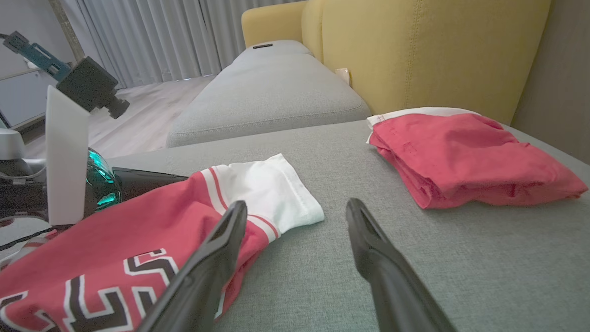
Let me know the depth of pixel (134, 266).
128 mm

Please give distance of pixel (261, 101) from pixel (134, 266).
606 mm

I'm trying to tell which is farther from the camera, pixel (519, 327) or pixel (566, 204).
pixel (566, 204)

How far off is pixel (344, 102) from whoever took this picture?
664 mm

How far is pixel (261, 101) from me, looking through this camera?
688 mm

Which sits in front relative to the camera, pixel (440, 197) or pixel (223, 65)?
pixel (440, 197)

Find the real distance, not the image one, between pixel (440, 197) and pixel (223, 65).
3889 mm

